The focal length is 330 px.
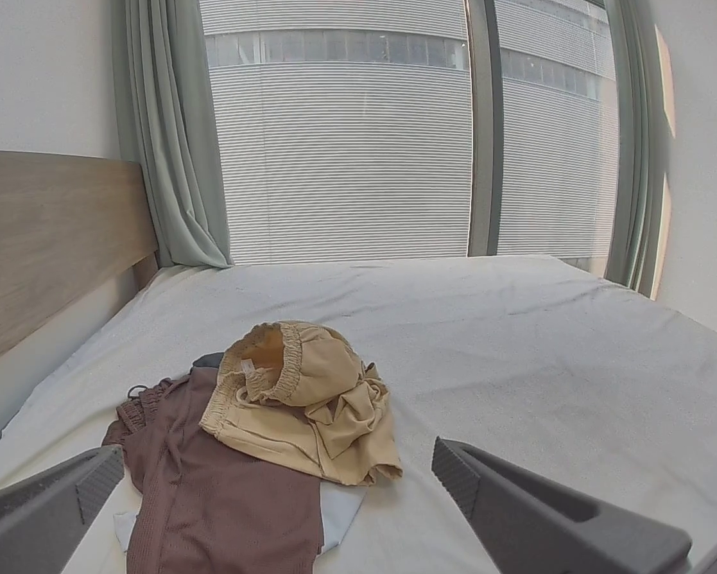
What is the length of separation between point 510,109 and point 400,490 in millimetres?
1802

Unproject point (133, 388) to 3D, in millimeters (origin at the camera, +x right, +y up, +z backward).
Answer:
(-381, -182, -477)

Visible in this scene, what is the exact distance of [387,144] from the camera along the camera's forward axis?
5.126 ft

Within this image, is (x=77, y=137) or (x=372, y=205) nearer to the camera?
(x=77, y=137)

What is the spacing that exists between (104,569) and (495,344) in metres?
0.831

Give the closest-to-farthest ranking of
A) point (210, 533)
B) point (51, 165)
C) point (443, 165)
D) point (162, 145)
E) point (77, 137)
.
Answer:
point (210, 533) → point (51, 165) → point (77, 137) → point (162, 145) → point (443, 165)

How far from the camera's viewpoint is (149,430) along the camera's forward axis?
37.1 cm

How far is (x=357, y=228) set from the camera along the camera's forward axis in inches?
64.22

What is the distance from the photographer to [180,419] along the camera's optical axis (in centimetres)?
38.8

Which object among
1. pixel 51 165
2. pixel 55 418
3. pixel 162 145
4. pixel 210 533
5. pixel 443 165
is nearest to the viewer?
pixel 210 533

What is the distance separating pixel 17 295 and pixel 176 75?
106.8 centimetres

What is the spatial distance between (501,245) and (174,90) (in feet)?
5.601

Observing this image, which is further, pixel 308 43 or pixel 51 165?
pixel 308 43

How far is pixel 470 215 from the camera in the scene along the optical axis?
1.792 metres

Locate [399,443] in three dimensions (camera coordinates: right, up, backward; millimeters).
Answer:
(69, -232, -483)

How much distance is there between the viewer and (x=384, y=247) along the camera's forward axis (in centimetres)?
169.9

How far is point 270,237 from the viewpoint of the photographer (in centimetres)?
151.6

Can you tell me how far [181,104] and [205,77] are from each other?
151mm

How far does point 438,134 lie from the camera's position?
5.322 feet

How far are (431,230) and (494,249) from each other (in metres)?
0.343

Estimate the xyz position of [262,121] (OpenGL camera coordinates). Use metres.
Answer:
(-0.402, 0.755, -1.362)

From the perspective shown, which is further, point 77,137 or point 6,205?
point 77,137

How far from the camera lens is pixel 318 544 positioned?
11.11 inches
